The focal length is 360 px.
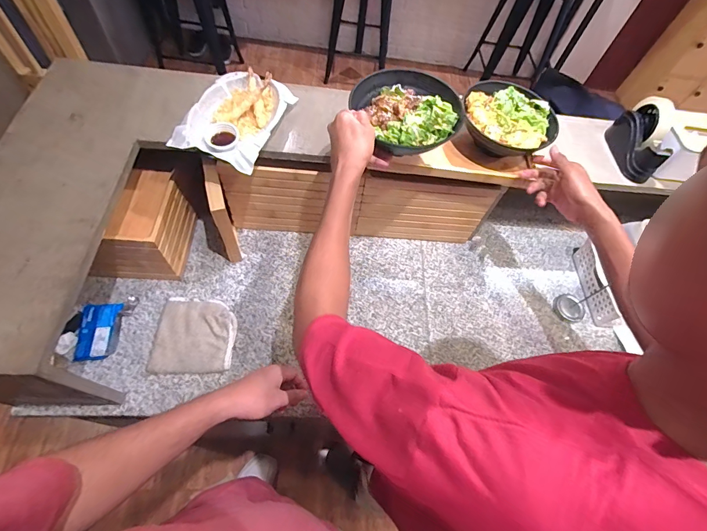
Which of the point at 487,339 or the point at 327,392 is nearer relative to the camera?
the point at 327,392

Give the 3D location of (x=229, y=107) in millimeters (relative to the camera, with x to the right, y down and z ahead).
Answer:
(-222, -283, 662)

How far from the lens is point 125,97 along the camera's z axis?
695 mm

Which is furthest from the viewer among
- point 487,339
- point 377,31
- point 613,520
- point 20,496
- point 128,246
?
point 377,31

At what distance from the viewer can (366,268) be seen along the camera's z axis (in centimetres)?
84.3

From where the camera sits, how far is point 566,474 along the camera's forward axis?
8.72 inches

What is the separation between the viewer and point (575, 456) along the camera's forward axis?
230 millimetres

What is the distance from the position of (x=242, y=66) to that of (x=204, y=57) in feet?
0.82

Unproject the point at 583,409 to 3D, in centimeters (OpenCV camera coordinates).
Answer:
(17.6, 11.0, 26.9)

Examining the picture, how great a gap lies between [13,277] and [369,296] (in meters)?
0.58

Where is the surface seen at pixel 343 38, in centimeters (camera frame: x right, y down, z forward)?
(-5.7, -140.7, 225.3)

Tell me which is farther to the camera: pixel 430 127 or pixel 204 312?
pixel 204 312

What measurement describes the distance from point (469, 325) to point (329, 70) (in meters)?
2.20

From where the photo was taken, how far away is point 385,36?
227.7cm

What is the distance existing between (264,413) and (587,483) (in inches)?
16.57

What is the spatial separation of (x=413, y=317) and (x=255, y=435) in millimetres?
983

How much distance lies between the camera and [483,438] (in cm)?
24.5

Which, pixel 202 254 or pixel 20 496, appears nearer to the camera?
pixel 20 496

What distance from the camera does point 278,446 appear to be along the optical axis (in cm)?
141.9

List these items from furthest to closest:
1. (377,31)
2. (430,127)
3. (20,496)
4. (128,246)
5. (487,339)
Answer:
(377,31), (487,339), (128,246), (430,127), (20,496)

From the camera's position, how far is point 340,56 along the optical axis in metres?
2.37

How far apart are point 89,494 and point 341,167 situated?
1.512ft

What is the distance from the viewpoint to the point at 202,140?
633 mm
